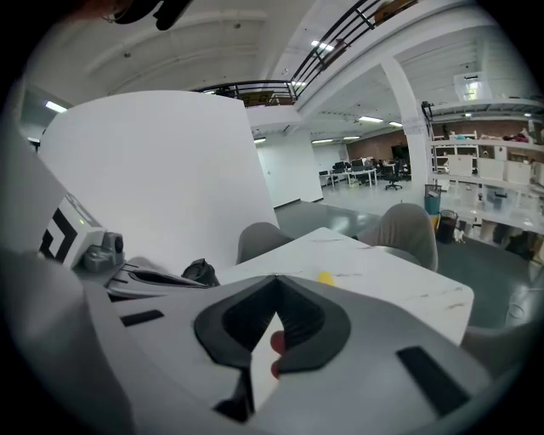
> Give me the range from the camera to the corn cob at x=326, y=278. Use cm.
Roughly 32.8 centimeters
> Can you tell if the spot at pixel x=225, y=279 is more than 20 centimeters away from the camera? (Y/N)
Y
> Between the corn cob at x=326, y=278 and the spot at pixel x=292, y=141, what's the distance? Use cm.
Roughly 495.7 centimeters
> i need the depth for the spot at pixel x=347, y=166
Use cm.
Roughly 498.0 centimeters
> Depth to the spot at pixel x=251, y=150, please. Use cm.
Roughly 127.5 centimeters
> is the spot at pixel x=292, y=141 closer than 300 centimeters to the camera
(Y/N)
N
